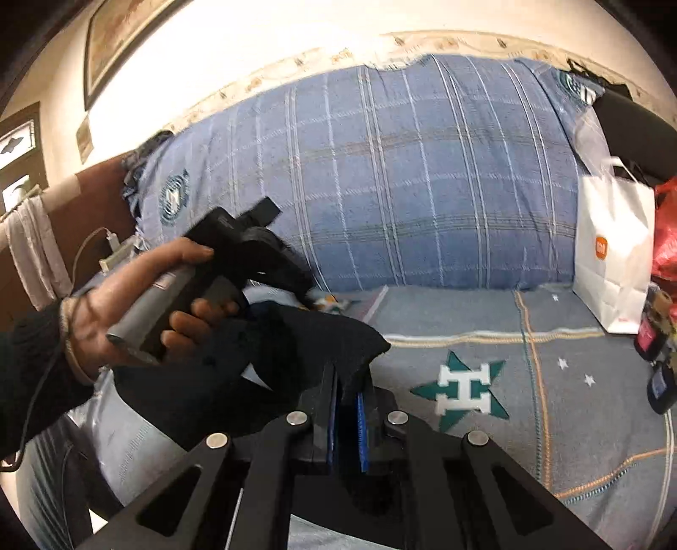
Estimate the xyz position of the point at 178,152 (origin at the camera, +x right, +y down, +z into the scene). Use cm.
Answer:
(-45.0, -39.5, 52.8)

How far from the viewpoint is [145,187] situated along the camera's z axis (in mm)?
582

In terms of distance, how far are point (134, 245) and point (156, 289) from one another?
0.75 metres

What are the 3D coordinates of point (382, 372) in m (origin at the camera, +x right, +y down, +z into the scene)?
(0.044, 0.084, 0.278)

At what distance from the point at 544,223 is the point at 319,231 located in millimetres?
406

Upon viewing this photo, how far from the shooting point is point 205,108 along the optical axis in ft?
2.14

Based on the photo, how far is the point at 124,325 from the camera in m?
0.12

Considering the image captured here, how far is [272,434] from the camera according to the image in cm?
7.0

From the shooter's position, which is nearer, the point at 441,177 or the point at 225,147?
the point at 441,177

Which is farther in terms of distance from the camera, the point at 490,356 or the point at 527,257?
the point at 527,257

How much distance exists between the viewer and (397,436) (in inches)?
2.87

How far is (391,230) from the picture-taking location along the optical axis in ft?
1.39

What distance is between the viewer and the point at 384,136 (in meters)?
0.38

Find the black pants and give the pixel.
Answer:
(237,372)

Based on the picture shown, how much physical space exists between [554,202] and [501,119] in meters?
0.17

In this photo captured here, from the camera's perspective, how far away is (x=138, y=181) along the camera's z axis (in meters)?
0.59

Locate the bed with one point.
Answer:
[550,381]

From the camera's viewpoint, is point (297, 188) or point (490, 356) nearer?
point (490, 356)

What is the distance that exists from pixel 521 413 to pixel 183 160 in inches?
32.60
